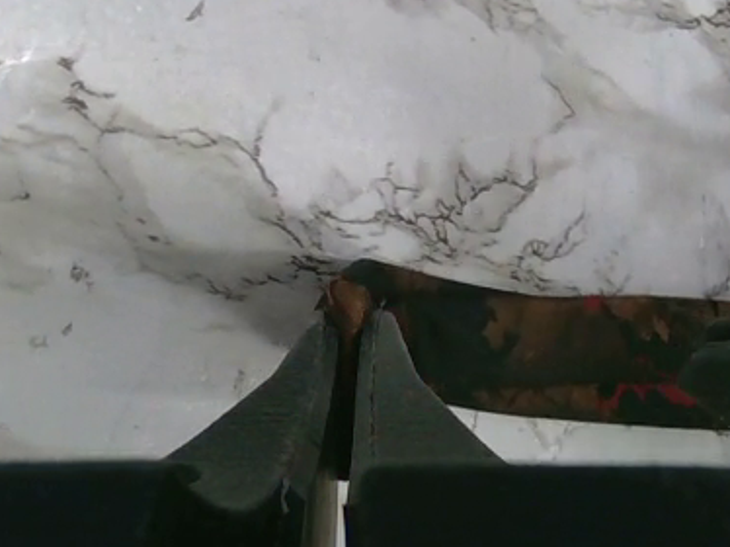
<question>Can you tell me whether the point at (0, 0) or the point at (668, 331) is closer to the camera?
a: the point at (0, 0) b: the point at (668, 331)</question>
<answer>a: the point at (0, 0)</answer>
<question>Measure the point at (168, 149) to the point at (391, 73), straight line.
a: 11 centimeters b: 7 centimeters</question>
<answer>b: 7 centimeters</answer>
<question>For this image, determine the depth of the point at (168, 149).
a: 43 centimeters b: 20 centimeters c: 92 centimeters</question>
<answer>b: 20 centimeters</answer>
<question>Please estimate how far the point at (453, 252) lies from the point at (668, 331).
a: 17 centimeters b: 9 centimeters</question>
<answer>b: 9 centimeters</answer>
<question>Camera distance of the point at (45, 155)?
a: 30 centimeters b: 19 centimeters</question>
<answer>b: 19 centimeters</answer>
<question>Does the gap between the lens and the point at (12, 237) exceed 8.3 centimeters?
a: Yes b: No</question>
<answer>a: Yes</answer>
<question>Please tell me the depth of the point at (453, 252) as seen from the camera.
a: 24 centimeters b: 8 centimeters c: 5 centimeters d: 14 centimeters</question>
<answer>a: 24 centimeters</answer>
